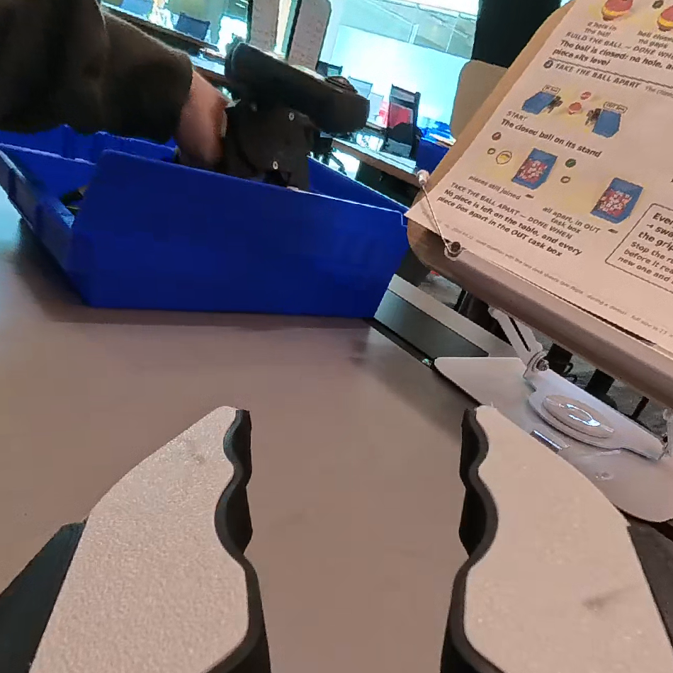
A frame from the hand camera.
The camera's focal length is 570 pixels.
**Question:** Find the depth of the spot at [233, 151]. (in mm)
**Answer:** It's roughly 473 mm from the lens.

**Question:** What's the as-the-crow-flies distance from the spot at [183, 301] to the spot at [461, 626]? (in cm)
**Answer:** About 40 cm apart.

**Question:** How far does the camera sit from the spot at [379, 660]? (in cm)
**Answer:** 20 cm.

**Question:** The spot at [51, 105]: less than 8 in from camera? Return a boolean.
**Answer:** false

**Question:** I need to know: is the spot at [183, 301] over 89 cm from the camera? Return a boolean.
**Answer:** false

